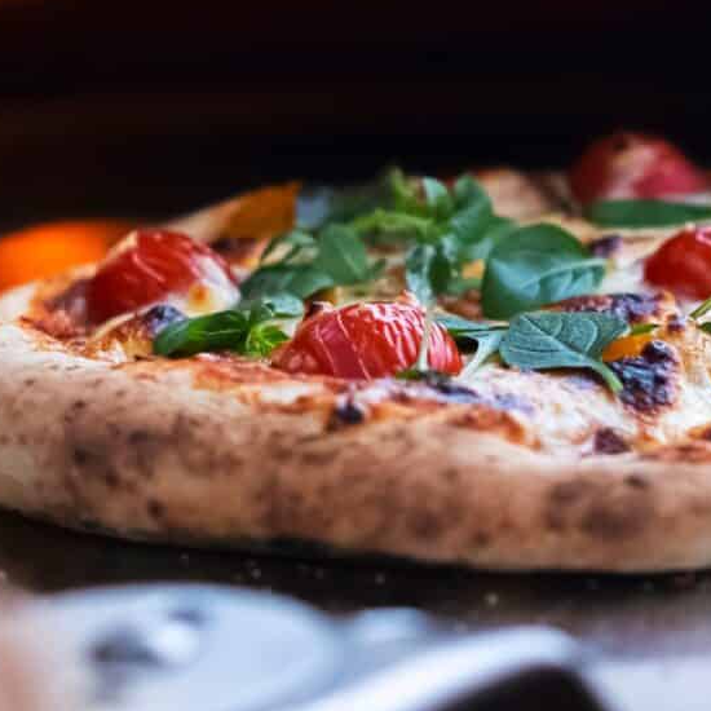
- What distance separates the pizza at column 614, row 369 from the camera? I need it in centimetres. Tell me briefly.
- Depth: 58.0 centimeters.
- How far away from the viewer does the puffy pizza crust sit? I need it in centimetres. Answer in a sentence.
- The puffy pizza crust sits about 52.8 centimeters away.
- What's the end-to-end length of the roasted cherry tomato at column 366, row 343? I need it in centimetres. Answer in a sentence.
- It's about 3.4 centimeters long.
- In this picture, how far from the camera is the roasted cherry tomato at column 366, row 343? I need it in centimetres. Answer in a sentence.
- It's roughly 58.1 centimeters from the lens.
